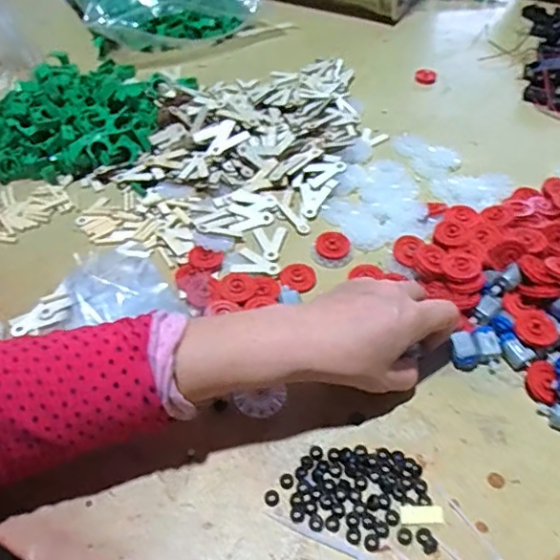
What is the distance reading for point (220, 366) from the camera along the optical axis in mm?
324

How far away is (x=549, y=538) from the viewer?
34.2 cm

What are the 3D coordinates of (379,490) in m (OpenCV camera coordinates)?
(0.067, 0.142, 0.359)

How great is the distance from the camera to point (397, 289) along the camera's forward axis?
0.375 meters

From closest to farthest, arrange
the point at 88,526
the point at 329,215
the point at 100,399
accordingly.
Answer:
the point at 100,399 < the point at 88,526 < the point at 329,215

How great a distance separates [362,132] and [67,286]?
0.372m

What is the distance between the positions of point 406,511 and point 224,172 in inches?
14.58

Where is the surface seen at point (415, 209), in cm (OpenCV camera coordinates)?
(13.3, -6.9, 52.5)

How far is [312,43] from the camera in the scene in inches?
30.36

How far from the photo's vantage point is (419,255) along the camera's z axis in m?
0.481

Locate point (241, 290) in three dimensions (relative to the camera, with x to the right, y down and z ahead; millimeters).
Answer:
(-34, 10, 462)

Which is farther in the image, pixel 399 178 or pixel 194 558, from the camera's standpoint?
pixel 399 178

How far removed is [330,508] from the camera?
35.2 cm

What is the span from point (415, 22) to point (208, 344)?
0.704 metres

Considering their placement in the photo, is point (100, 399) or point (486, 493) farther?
point (486, 493)

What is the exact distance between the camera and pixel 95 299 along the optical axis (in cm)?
46.4

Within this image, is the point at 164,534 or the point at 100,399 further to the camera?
the point at 164,534

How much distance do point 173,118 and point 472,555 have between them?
500mm

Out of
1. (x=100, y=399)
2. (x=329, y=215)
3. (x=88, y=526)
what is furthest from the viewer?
(x=329, y=215)

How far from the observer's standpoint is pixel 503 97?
0.689m

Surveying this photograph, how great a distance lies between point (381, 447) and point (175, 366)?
16.4 centimetres

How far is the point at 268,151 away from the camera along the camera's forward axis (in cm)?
57.3

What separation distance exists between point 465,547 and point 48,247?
1.414ft
